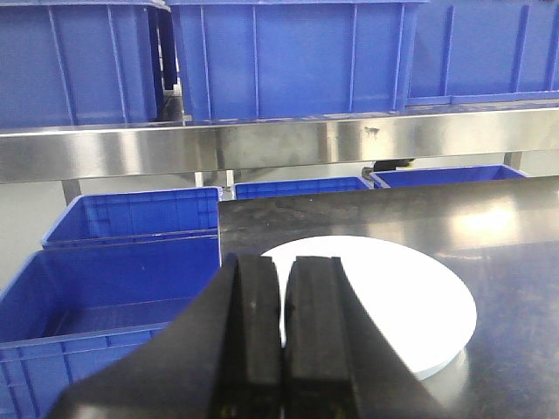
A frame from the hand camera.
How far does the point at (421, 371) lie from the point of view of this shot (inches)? About 10.8 in from the camera.
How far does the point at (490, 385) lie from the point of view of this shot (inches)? About 10.8 in from the camera.
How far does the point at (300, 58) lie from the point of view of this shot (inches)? About 22.0 in from the camera.
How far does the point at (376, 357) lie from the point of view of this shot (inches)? About 3.1 in from the camera.
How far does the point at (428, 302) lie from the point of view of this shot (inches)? About 13.4 in from the camera.
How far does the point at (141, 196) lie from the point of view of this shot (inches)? About 48.2 in from the camera.
